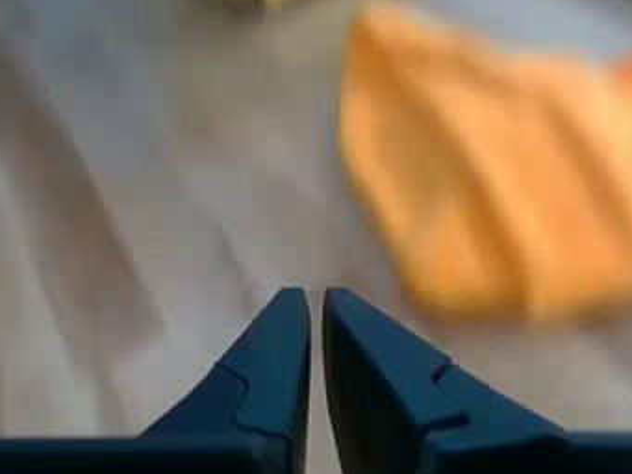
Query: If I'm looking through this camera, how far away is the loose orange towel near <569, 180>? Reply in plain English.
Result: The depth of the loose orange towel near <569, 180> is 247mm.
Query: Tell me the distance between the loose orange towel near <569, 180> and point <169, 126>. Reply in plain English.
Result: As the crow flies, the loose orange towel near <569, 180> to point <169, 126> is 209mm.
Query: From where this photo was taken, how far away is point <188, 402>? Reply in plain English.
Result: Point <188, 402> appears at a camera distance of 65mm.
